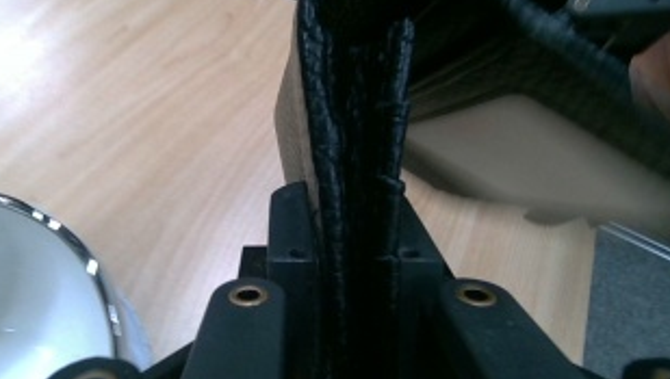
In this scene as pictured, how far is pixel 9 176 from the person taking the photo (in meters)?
0.283

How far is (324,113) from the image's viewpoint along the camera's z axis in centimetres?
8.5

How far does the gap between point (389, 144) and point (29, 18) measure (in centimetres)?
41.6

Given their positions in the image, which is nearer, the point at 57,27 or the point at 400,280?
the point at 400,280

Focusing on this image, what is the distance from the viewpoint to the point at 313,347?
80 mm

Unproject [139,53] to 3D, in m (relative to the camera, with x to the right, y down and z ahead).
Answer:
(-0.162, -0.113, 0.376)

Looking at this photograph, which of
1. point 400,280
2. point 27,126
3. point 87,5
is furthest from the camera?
point 87,5

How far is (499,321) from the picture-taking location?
2.69 inches

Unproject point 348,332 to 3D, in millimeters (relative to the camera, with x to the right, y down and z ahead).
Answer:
(2, 24, 78)

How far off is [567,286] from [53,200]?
0.344 metres

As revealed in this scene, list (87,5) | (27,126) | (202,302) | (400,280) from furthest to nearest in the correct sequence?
(87,5), (27,126), (202,302), (400,280)

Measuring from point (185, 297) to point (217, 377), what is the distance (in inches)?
8.89

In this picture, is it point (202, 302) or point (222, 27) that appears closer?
point (202, 302)

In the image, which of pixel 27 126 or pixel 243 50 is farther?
pixel 243 50

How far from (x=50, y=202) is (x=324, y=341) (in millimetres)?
267

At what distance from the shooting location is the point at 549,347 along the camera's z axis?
63 millimetres

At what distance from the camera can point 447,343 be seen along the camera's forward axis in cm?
6.9

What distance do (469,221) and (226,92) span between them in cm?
21.0

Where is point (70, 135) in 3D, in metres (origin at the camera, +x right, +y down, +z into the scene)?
(-0.186, -0.038, 0.312)

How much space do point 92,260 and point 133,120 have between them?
0.184 meters

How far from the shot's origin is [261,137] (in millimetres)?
352

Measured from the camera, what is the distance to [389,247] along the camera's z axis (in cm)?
8.1

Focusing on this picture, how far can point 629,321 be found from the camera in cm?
116.7
